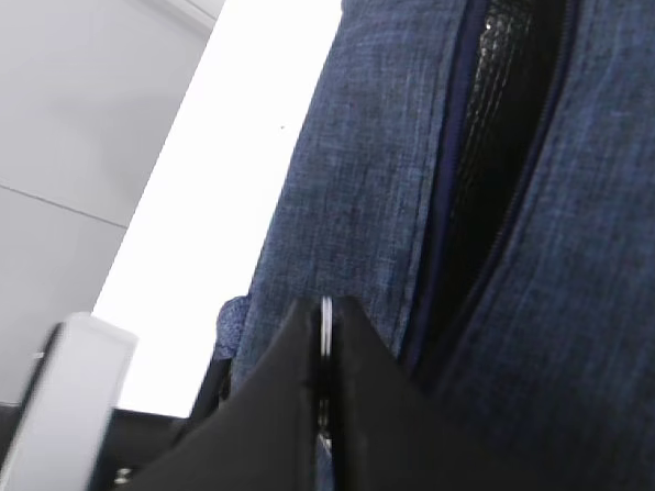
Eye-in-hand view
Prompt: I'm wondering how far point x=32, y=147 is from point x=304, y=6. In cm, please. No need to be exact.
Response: 64 cm.

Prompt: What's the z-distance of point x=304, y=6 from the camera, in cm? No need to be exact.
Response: 59 cm.

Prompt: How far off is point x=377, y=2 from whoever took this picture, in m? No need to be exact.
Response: 0.13 m.

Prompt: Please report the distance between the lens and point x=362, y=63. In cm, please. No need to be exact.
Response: 13 cm.

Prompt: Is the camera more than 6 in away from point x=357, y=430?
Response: No.

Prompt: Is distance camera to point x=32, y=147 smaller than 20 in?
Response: No.

